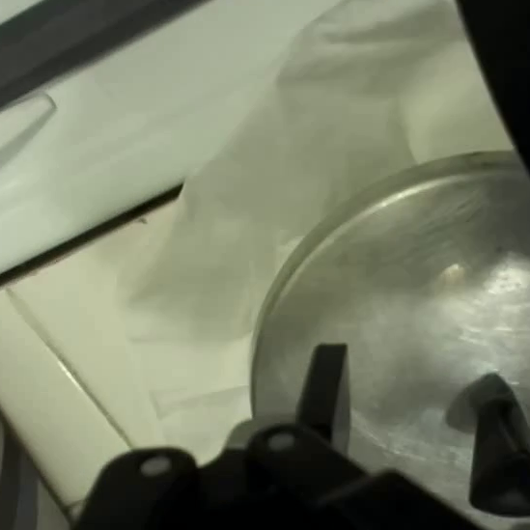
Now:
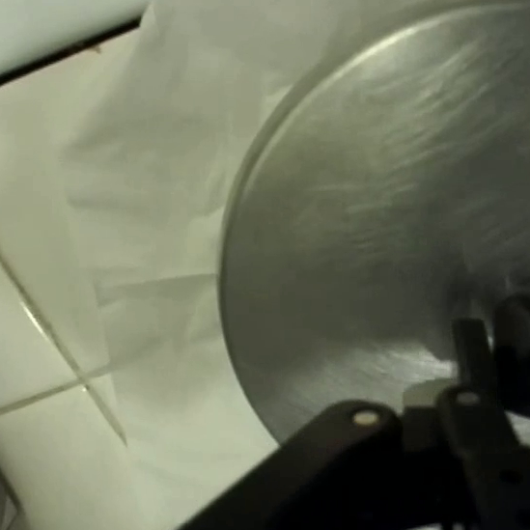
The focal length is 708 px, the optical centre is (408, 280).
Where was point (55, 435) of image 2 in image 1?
hidden
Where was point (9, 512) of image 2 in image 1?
out of view
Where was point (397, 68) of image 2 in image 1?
[375, 236]
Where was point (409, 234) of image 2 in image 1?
[398, 361]
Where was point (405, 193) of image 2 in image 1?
[392, 330]
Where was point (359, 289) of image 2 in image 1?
[361, 405]
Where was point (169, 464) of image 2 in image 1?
out of view
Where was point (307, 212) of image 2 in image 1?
[314, 349]
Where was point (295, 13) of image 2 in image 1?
[295, 185]
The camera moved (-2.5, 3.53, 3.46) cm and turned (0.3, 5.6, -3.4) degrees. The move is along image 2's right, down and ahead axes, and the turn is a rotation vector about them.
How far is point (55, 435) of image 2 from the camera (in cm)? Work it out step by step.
Same point in image 1: hidden, so can't triangulate
Depth ≈ 22.0 cm
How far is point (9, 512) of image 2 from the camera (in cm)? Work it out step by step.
Same point in image 1: out of view, so can't triangulate
Depth ≈ 22.5 cm
